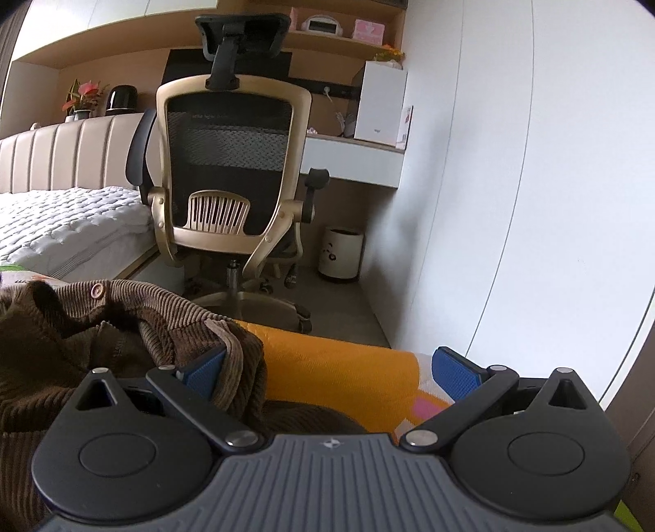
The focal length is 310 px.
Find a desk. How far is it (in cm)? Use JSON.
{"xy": [352, 158], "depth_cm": 117.5}
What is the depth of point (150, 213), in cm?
80.1
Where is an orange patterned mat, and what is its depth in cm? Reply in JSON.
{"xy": [340, 364], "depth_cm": 23.2}
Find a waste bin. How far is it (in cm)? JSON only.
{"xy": [341, 255], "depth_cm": 162.5}
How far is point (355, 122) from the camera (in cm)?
126.2
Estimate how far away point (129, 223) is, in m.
0.70
